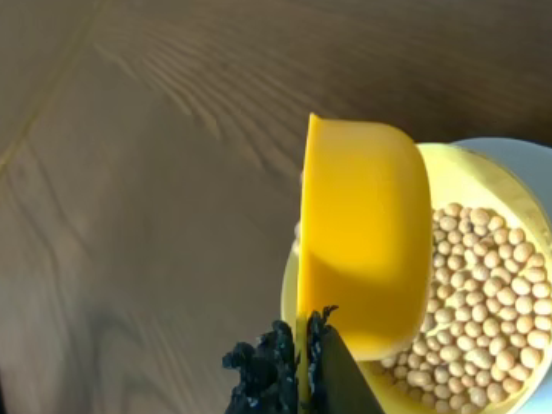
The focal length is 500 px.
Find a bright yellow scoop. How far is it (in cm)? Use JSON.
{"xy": [367, 220], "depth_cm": 11.5}
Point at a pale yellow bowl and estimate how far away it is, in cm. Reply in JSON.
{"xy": [471, 181], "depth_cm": 21.2}
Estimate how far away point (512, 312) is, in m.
0.199
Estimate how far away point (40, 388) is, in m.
0.508
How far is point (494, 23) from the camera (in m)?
0.310
